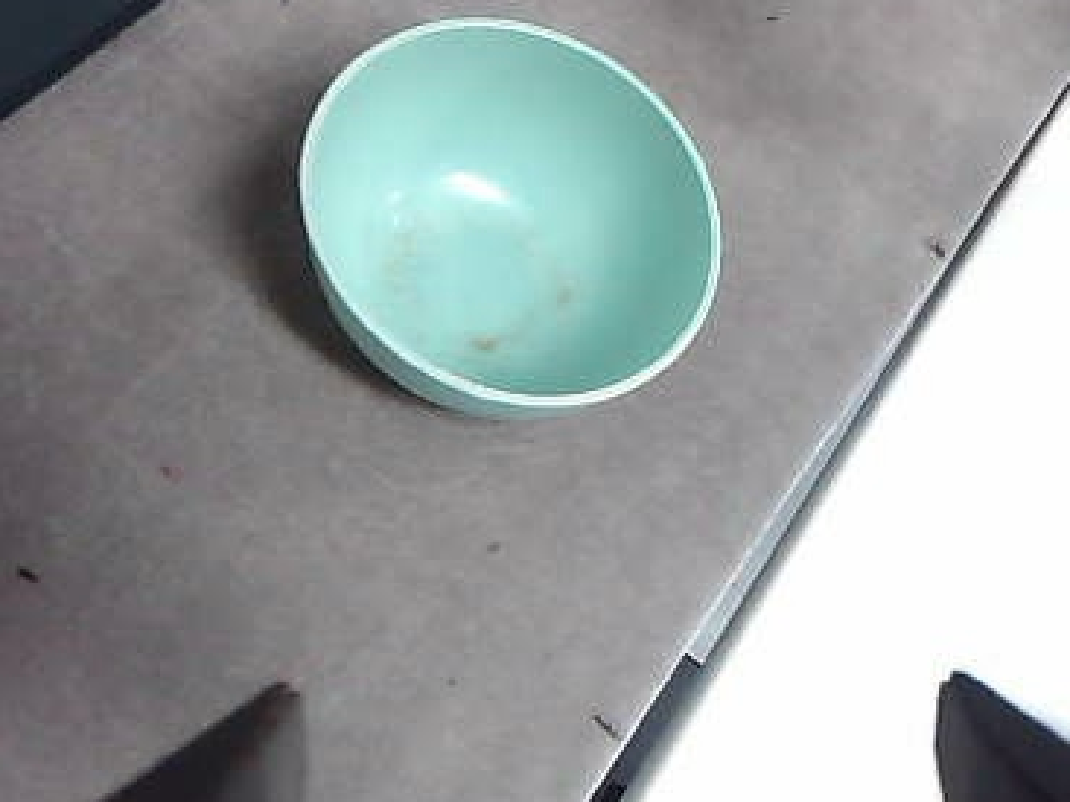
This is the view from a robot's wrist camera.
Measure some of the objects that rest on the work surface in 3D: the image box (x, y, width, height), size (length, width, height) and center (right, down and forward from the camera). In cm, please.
mint green bowl: [300, 20, 420, 397], [11.9, 11.7, 5.2], [-1.1, -4.7, 39.4] cm

